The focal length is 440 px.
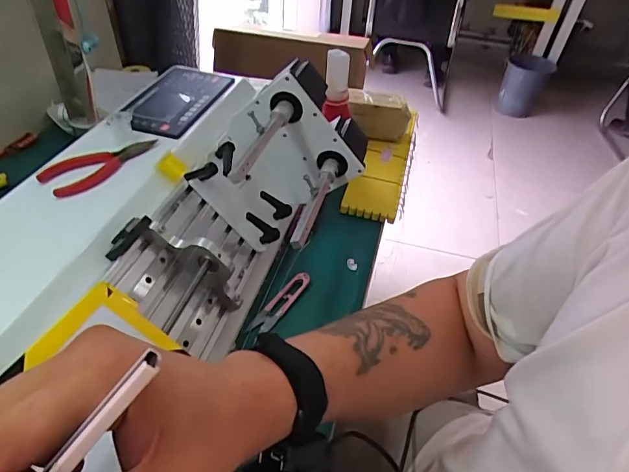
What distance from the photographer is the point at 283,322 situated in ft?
1.646

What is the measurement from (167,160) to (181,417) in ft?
1.066

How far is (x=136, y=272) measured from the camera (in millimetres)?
409

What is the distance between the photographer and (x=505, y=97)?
8.630ft

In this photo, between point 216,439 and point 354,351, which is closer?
point 216,439

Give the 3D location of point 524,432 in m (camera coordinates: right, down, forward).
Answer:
(0.133, 0.124, 0.281)

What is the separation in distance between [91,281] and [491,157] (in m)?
2.447

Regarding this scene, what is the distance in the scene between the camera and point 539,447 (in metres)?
0.260

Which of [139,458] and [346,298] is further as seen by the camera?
[346,298]

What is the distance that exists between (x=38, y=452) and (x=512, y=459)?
0.872 ft

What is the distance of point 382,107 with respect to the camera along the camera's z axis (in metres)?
0.773

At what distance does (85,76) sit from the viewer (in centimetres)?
57.7

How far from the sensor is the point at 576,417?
0.233m

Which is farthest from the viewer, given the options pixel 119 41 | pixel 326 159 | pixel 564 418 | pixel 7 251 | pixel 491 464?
pixel 119 41

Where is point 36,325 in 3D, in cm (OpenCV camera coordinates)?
(-21.3, 6.8, 34.1)

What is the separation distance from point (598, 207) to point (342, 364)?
198 millimetres

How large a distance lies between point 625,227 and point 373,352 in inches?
7.01

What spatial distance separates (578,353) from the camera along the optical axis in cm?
24.3

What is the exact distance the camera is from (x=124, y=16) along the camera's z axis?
91.2 centimetres

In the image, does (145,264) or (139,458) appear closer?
(139,458)

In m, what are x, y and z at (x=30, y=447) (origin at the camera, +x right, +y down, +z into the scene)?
(-0.111, 0.083, 0.174)

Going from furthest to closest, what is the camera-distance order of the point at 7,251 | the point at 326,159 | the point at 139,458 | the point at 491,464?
the point at 326,159
the point at 7,251
the point at 491,464
the point at 139,458

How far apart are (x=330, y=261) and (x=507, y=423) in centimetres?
30.5
